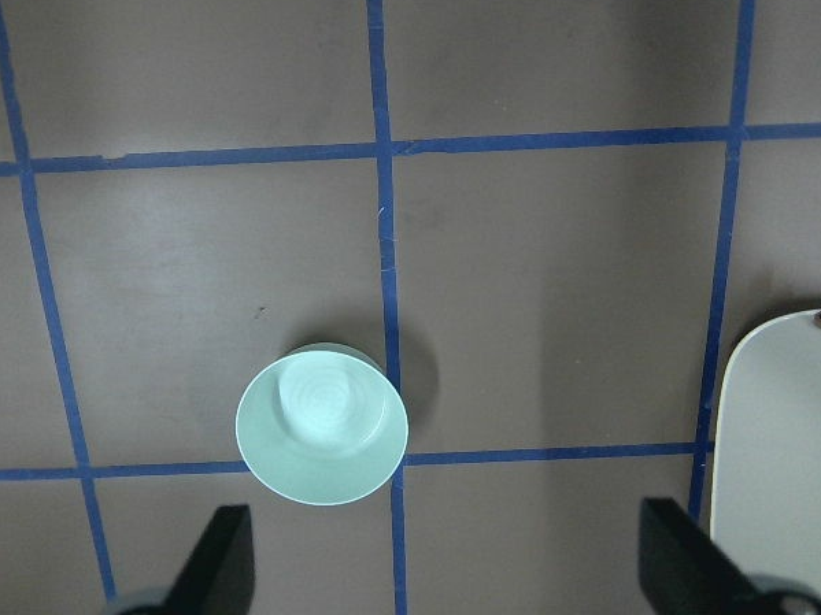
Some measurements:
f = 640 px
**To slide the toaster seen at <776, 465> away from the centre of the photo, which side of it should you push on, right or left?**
Left

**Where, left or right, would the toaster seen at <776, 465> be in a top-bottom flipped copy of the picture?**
Right

